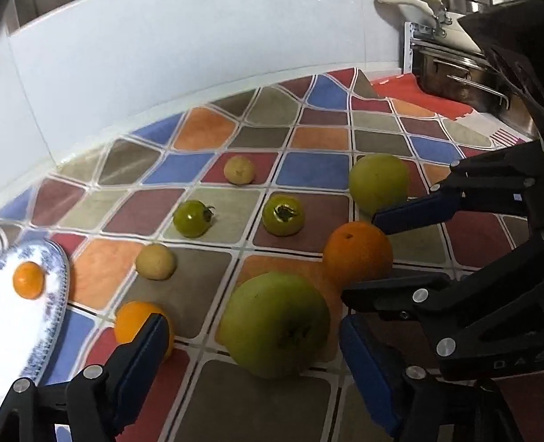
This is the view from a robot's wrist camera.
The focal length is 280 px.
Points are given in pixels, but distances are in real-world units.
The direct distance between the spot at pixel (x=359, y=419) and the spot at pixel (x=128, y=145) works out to 0.349 meters.
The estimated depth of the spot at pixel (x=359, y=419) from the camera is 0.099 meters.
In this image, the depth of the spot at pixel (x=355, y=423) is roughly 0.098 meters.
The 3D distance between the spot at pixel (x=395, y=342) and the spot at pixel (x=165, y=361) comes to 0.128 meters.
